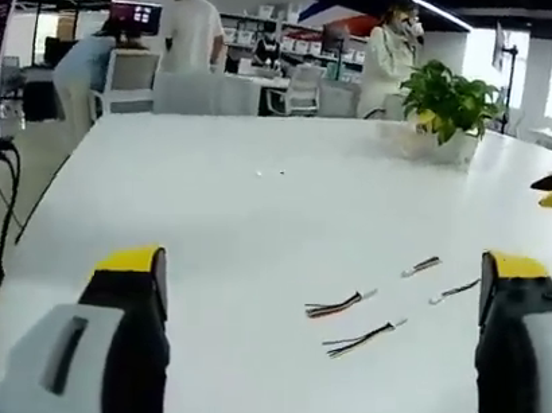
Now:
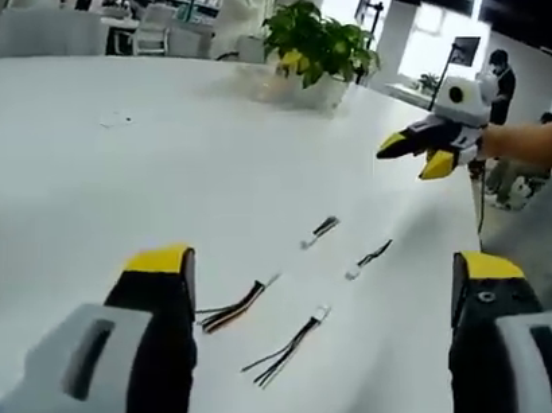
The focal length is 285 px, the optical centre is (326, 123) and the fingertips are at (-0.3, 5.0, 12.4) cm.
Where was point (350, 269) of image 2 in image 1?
[434, 297]
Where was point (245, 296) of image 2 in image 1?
[346, 300]
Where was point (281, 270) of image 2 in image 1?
[378, 288]
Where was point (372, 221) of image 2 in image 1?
[472, 262]
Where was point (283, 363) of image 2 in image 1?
[353, 347]
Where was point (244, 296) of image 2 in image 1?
[345, 300]
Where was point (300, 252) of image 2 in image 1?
[399, 279]
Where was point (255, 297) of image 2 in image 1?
[352, 302]
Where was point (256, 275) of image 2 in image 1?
[359, 289]
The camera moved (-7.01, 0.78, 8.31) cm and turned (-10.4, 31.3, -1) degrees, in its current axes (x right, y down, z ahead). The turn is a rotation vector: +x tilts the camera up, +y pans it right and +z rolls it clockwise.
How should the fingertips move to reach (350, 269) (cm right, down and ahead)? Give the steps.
Same point in image 1: (434, 297)
Lens distortion: too large to triangulate
Estimated depth ≈ 26.2 cm
Right of the camera ≈ 2.4 cm
Down from the camera ≈ 14.9 cm
From the fingertips = (right, down, depth) − fingertips = (2.4, 14.9, 26.2) − (-0.3, 5.0, 12.4) = (2.7, 9.9, 13.8) cm
Between the fingers? no
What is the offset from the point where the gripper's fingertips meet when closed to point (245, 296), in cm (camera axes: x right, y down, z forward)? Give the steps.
Same point in image 1: (346, 300)
Lens distortion: too large to triangulate
Estimated depth ≈ 19.0 cm
Right of the camera ≈ -6.5 cm
Down from the camera ≈ 13.8 cm
From the fingertips = (right, down, depth) − fingertips = (-6.5, 13.8, 19.0) − (-0.3, 5.0, 12.4) = (-6.2, 8.8, 6.6) cm
Between the fingers? no
